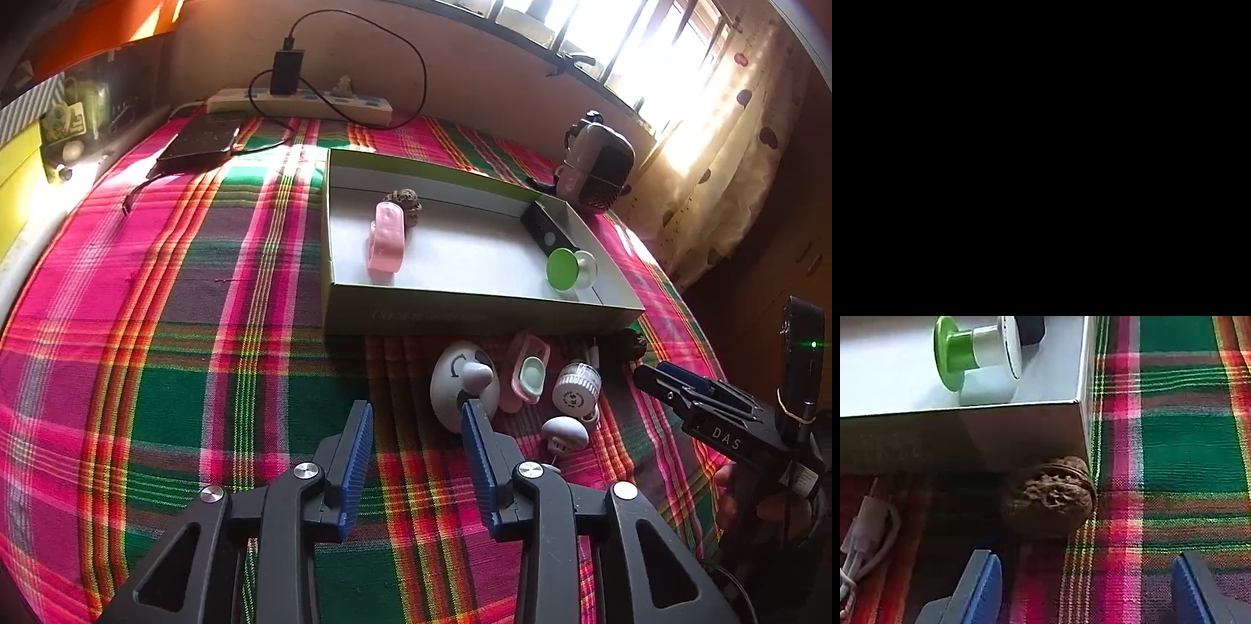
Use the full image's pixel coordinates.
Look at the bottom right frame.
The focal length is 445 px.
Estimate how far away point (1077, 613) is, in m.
0.13
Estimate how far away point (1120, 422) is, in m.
0.17
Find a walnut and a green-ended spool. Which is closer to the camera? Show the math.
Walnut: at (1047, 498), depth ≈ 12.7 cm
Green-ended spool: at (970, 353), depth ≈ 17.5 cm
Comparison: 12.7 < 17.5
Closer to the camera: walnut
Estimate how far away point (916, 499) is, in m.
0.16
